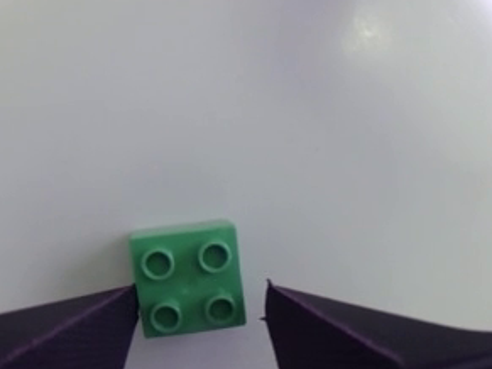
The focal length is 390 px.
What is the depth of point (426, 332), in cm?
7.1
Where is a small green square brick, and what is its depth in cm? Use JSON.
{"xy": [185, 256], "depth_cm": 10.8}
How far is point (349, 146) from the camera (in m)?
0.130
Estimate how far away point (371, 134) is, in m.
0.131
